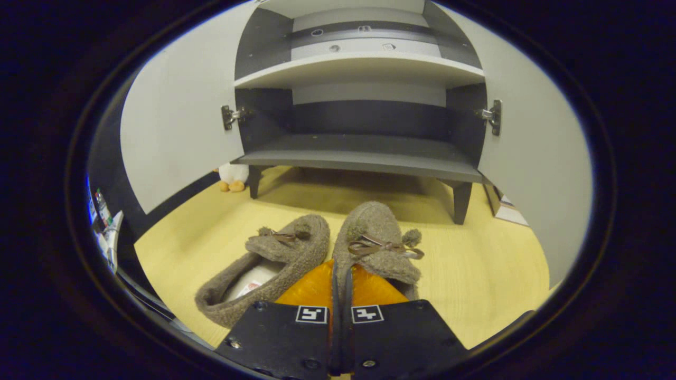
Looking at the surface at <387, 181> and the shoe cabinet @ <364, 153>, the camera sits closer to the shoe cabinet @ <364, 153>.
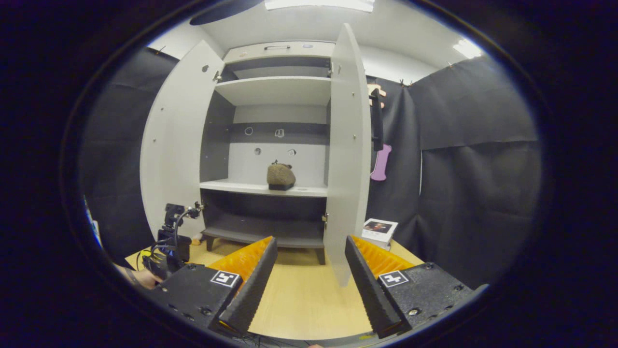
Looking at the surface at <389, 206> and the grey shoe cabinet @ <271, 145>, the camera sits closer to the grey shoe cabinet @ <271, 145>.
